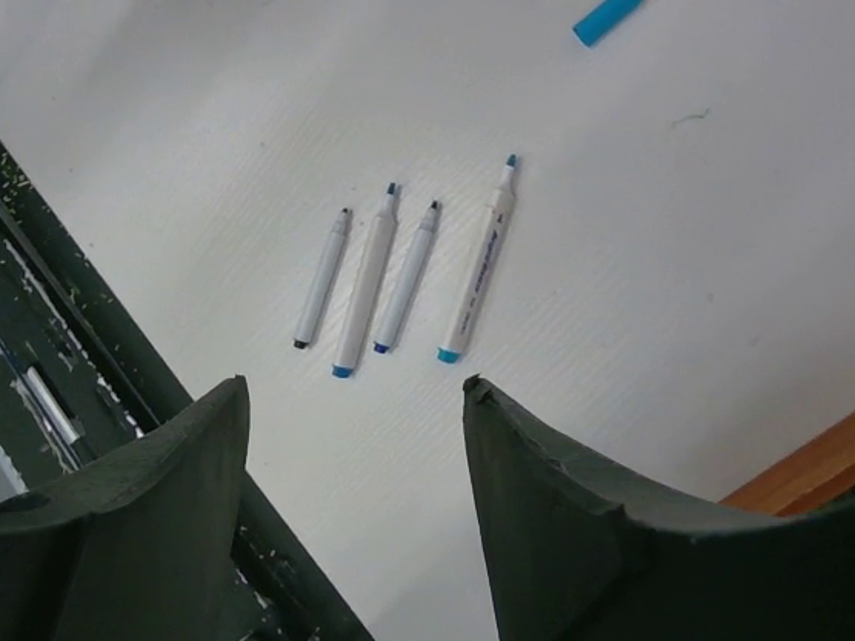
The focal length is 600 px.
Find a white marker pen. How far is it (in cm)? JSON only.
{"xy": [326, 269], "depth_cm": 34.4}
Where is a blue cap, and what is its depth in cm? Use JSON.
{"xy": [617, 8], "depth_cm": 28.0}
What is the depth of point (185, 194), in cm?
39.2
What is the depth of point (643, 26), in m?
0.282
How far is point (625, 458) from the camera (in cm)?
28.5
